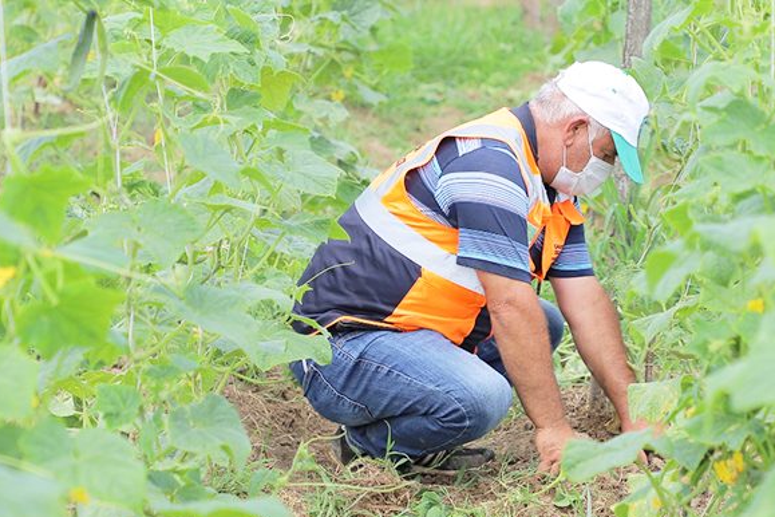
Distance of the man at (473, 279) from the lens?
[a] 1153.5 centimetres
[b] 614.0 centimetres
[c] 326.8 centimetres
c
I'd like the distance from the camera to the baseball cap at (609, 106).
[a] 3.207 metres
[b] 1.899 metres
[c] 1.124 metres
a
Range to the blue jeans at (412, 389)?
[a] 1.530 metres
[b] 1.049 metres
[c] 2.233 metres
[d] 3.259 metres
d
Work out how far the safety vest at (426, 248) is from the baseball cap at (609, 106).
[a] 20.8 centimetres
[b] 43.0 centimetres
b
